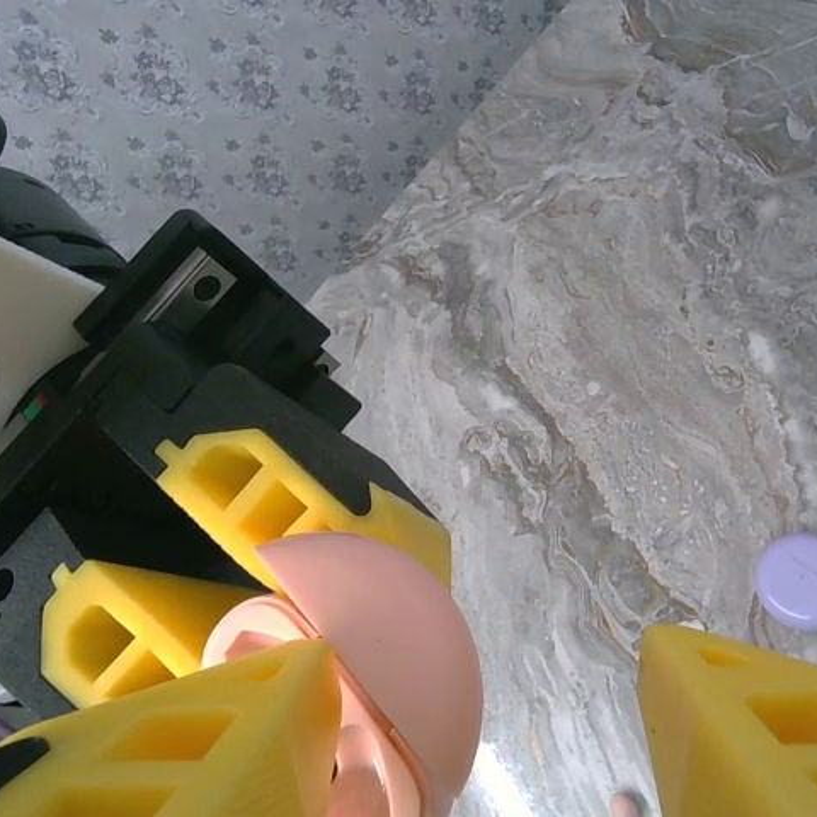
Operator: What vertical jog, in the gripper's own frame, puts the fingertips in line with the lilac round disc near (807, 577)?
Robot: 14.6 cm down.
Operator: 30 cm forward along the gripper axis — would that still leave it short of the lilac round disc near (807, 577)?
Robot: Nope.
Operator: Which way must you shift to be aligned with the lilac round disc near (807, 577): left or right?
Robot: Right.
